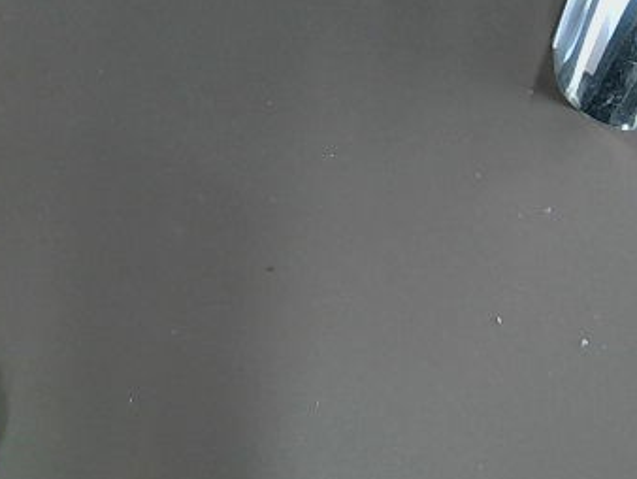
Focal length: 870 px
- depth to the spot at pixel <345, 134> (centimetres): 39.3
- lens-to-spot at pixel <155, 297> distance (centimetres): 39.8
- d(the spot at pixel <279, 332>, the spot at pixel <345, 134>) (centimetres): 9.4
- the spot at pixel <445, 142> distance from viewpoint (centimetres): 39.1
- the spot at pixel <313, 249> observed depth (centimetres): 39.5
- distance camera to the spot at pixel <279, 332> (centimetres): 39.6
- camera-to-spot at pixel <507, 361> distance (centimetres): 39.3
